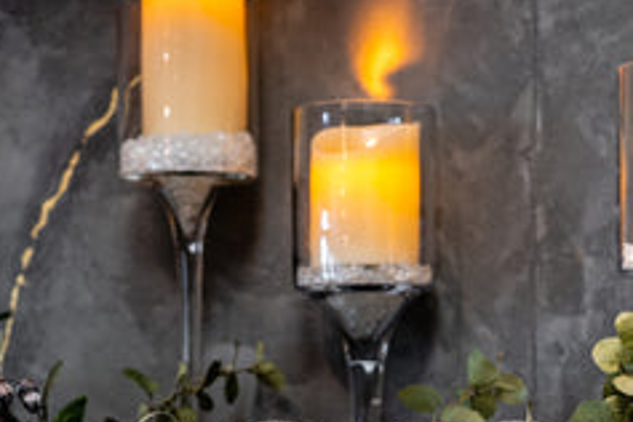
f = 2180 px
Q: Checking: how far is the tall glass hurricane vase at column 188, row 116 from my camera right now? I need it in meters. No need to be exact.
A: 1.4
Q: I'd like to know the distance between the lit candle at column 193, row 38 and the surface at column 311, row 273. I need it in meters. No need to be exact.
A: 0.2
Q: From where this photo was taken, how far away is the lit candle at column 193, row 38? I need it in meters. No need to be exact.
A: 1.4
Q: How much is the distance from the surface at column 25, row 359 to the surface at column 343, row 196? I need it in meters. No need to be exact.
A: 0.3
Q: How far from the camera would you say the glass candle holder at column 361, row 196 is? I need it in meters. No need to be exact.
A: 1.4
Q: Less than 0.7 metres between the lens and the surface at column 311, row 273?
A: No
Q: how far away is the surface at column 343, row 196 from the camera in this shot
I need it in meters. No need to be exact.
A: 1.4
